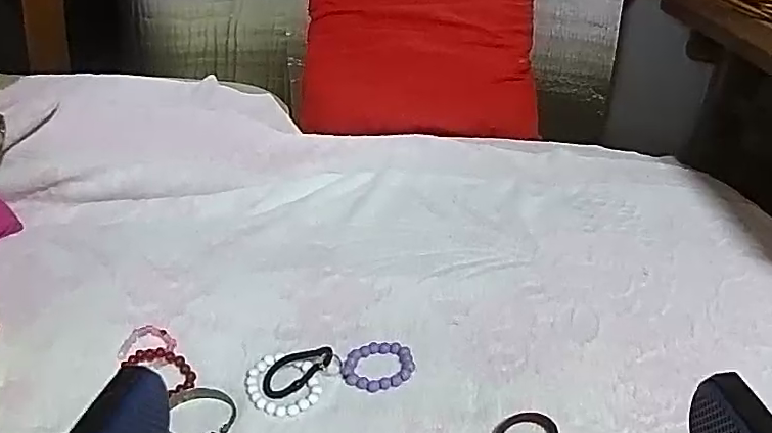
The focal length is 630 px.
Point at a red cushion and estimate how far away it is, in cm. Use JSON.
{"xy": [416, 37], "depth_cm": 101.2}
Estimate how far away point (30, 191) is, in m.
0.703
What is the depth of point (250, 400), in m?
0.444
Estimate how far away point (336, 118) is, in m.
0.979
